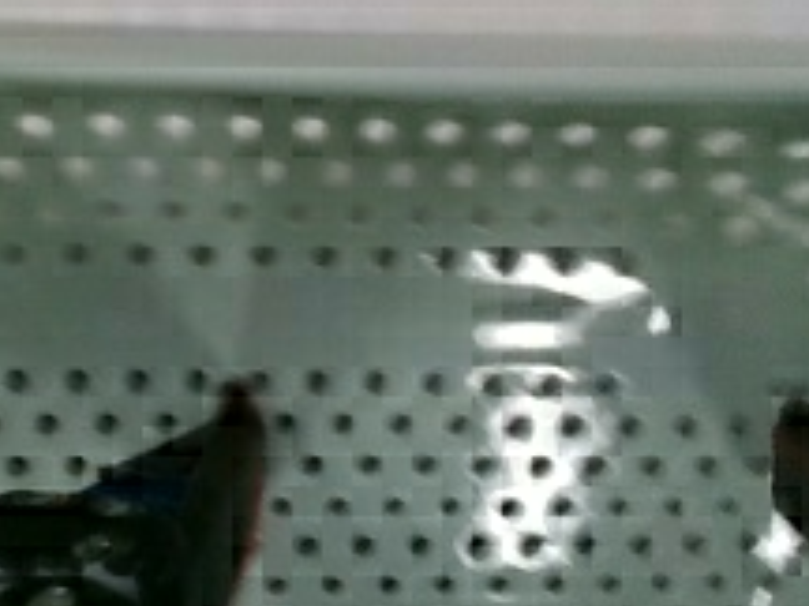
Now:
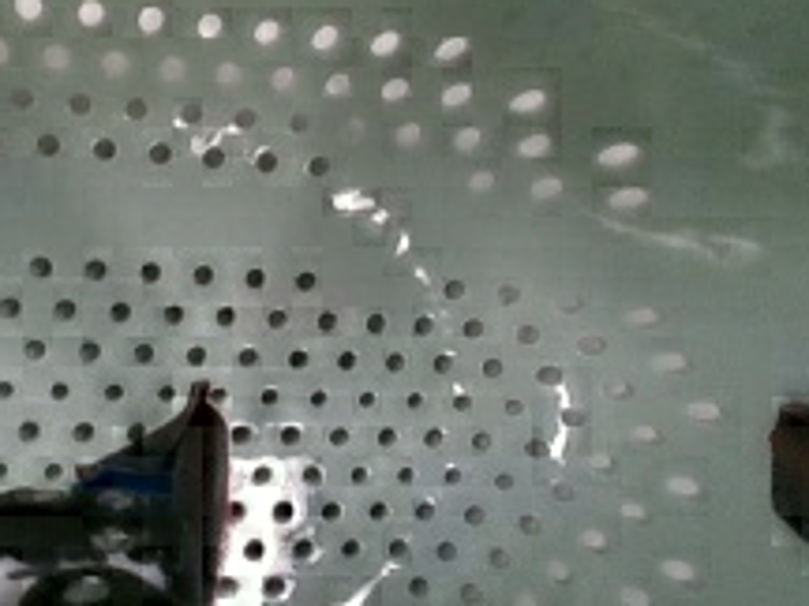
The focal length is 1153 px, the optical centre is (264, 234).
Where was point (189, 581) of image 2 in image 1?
on the gripper
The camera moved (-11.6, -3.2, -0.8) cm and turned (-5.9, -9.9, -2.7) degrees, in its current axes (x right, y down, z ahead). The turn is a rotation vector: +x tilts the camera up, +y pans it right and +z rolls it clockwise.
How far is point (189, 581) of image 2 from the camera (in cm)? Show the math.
Match in image 1: it moves with the camera, so can't triangulate
Depth: about 11.7 cm
